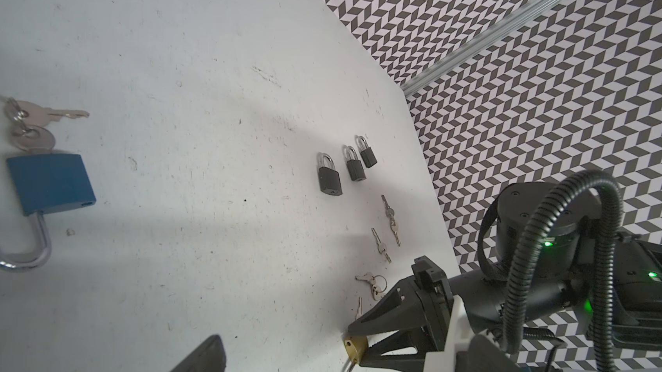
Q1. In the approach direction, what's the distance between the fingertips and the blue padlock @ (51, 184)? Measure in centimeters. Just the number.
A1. 5

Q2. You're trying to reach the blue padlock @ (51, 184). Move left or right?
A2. left

